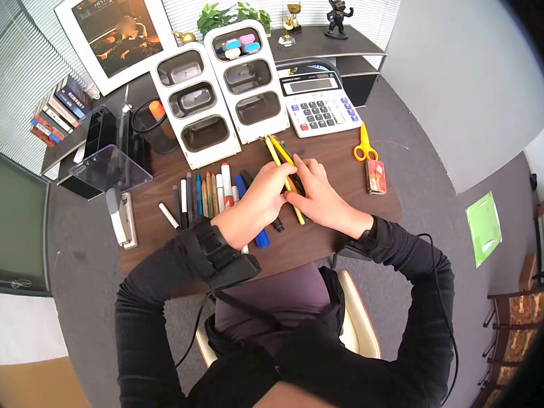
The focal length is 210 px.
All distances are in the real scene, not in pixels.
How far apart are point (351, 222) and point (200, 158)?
0.29 meters

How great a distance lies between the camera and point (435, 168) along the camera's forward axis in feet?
3.99

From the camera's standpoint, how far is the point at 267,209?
26.9 cm

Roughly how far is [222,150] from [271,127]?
0.11 metres

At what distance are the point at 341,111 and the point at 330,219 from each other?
0.26 metres

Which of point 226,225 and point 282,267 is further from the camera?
point 282,267

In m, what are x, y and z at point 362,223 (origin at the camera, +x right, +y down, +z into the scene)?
(0.133, 0.029, 0.285)

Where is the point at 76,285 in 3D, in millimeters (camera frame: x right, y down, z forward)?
(-1503, 672, 998)

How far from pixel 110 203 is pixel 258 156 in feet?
1.04

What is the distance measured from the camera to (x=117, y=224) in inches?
12.74

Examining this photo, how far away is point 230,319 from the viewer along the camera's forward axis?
46.3 centimetres

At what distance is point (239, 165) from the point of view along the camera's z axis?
394 millimetres

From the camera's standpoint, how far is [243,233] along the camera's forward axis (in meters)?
0.26

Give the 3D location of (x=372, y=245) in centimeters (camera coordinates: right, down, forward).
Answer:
(15.1, 6.1, 28.0)

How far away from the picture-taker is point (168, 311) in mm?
968

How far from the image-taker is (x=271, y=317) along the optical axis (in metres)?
0.43

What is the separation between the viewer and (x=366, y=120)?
1324 mm

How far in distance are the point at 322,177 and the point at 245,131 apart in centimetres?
16.9

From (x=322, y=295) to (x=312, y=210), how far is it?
0.36m
